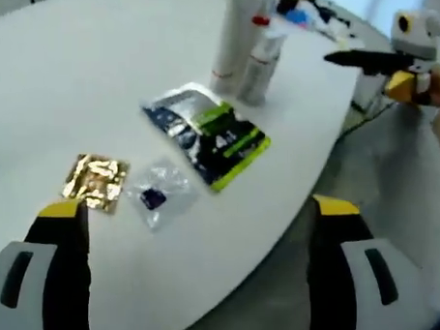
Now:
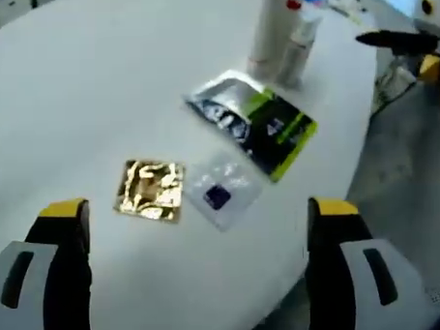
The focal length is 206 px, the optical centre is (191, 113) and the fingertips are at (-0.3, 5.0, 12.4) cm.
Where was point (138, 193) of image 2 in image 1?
[83, 183]
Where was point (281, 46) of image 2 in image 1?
[244, 62]
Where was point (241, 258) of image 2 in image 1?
[168, 260]
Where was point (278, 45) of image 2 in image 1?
[241, 61]
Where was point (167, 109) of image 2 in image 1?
[125, 113]
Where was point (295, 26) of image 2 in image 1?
[257, 41]
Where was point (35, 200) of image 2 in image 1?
out of view
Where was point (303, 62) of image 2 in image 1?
[266, 79]
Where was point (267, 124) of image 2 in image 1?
[217, 135]
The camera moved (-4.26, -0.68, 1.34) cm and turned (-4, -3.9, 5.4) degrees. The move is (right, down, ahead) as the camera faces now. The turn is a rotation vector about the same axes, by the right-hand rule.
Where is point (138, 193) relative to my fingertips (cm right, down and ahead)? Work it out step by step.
In image 1: (83, 183)
Lens distortion: too large to triangulate
Depth by eye ≈ 18.8 cm
Right of the camera ≈ -5.3 cm
Down from the camera ≈ 7.9 cm
From the fingertips = (right, down, depth) − fingertips = (-5.3, 7.9, 18.8) − (-0.3, 5.0, 12.4) = (-5.0, 2.9, 6.4) cm
Between the fingers? no
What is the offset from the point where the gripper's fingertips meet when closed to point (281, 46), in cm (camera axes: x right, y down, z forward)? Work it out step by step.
In image 1: (244, 62)
Lens distortion: too large to triangulate
Depth by eye ≈ 28.0 cm
Right of the camera ≈ 13.8 cm
Down from the camera ≈ -10.1 cm
From the fingertips = (right, down, depth) − fingertips = (13.8, -10.1, 28.0) − (-0.3, 5.0, 12.4) = (14.1, -15.1, 15.6) cm
Between the fingers? no
